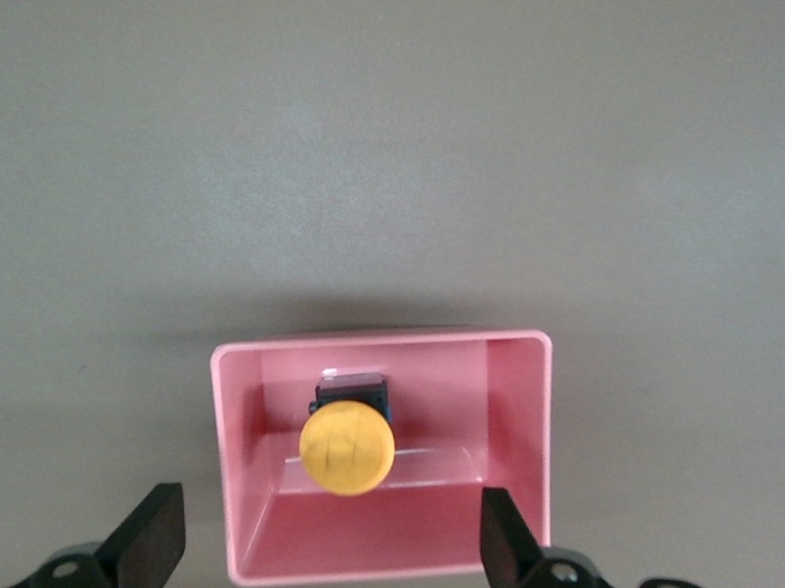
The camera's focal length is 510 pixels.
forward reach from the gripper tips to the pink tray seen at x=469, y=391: 0.124 meters.
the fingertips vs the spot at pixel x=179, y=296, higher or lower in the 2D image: Lower.
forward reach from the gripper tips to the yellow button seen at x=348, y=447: 0.040 meters.
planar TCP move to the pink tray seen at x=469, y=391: 0.068 meters right; 0.002 meters up.
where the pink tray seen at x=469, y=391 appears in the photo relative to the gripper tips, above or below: Above.
